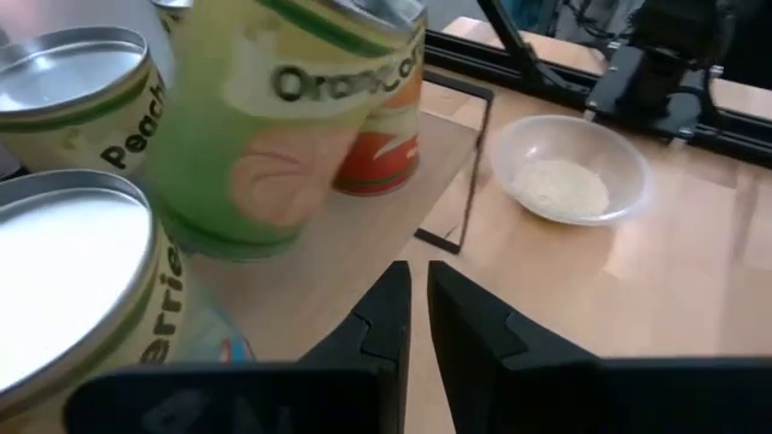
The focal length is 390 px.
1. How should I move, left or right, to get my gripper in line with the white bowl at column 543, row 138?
right
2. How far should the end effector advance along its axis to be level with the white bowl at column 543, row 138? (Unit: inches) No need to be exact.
approx. 14 inches
